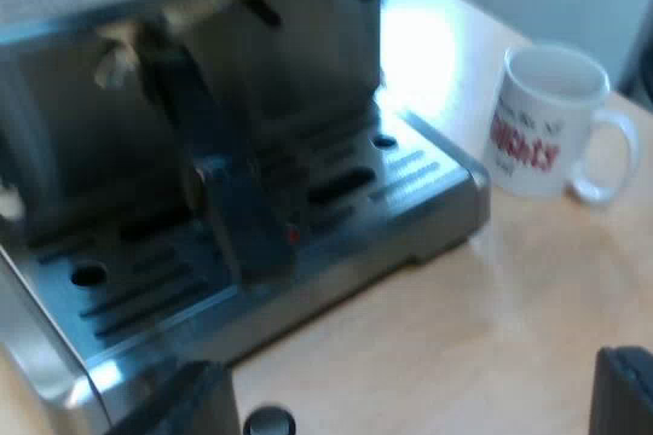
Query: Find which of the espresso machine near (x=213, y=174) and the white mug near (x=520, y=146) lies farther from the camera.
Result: The white mug
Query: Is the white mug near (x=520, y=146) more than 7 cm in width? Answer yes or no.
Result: Yes
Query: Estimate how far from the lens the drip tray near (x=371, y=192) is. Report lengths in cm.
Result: About 48.4 cm
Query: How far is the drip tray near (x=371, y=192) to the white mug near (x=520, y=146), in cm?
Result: About 14.1 cm
